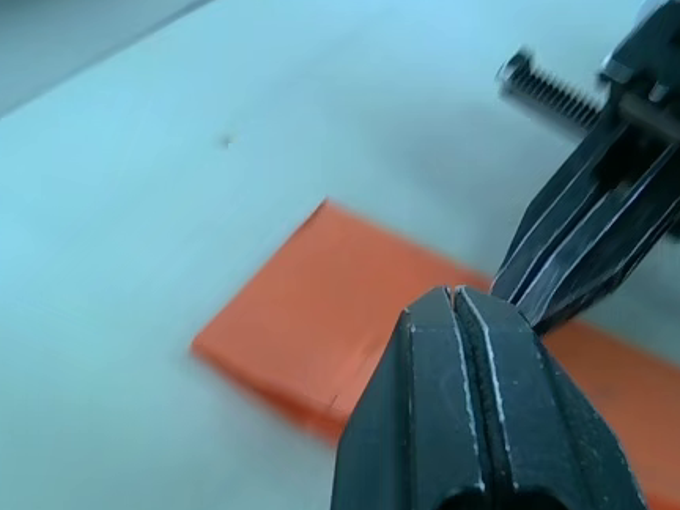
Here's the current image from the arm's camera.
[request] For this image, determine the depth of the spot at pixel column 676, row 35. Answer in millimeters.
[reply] Roughly 159 mm
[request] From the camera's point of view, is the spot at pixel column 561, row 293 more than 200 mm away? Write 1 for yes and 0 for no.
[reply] 0
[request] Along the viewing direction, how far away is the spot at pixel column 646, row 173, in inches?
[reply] Roughly 6.3 in
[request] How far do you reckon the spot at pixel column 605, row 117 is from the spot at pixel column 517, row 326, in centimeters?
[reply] Roughly 11.6 cm
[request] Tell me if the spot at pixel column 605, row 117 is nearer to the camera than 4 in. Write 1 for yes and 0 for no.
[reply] 0
